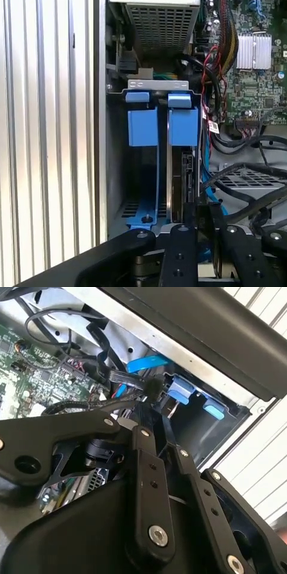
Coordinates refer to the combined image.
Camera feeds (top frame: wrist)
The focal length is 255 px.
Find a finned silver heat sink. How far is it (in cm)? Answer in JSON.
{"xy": [254, 51], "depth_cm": 31.6}
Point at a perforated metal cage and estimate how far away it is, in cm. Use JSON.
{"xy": [259, 183], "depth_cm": 26.4}
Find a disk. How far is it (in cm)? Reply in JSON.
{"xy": [183, 126], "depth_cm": 18.3}
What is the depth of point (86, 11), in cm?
32.7
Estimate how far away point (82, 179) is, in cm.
33.4
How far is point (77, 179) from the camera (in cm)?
33.4
